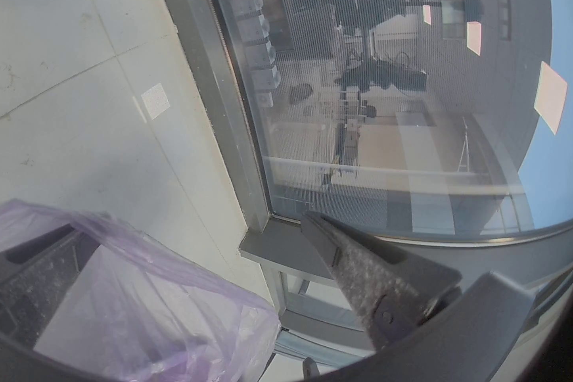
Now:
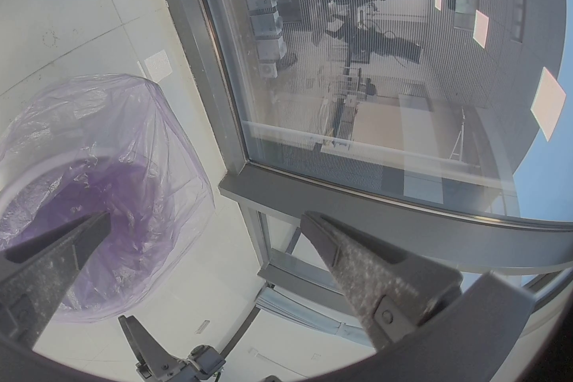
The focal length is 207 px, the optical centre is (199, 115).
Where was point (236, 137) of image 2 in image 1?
[260, 189]
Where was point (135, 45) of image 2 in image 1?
[134, 84]
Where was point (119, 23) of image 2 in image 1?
[111, 54]
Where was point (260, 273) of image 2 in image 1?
[278, 323]
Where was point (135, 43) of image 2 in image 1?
[135, 81]
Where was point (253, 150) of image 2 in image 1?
[277, 201]
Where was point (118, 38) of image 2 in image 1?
[110, 76]
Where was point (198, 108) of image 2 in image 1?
[215, 161]
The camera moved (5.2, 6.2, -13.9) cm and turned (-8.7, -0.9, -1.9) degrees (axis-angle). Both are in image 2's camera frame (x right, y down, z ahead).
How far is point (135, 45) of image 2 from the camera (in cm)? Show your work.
Same point in image 1: (134, 84)
Lens distortion: small
Without the rotation = (134, 84) rotated by (8.7, 0.9, 1.9) degrees = (137, 49)
Disparity in y = 49 - 45 = 4 px, too small to triangulate
Estimated depth: about 46.1 cm
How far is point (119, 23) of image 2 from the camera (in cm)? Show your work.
Same point in image 1: (111, 54)
Lens distortion: too large to triangulate
Estimated depth: about 41.8 cm
